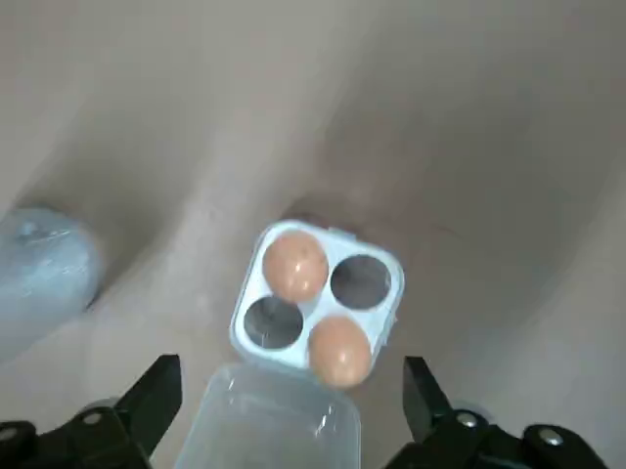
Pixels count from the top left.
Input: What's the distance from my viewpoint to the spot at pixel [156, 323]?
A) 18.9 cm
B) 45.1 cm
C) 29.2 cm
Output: C
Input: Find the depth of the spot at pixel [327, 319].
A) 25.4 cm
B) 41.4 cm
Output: A
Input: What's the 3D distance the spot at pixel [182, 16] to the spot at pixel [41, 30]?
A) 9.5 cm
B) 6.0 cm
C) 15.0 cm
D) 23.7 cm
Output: A
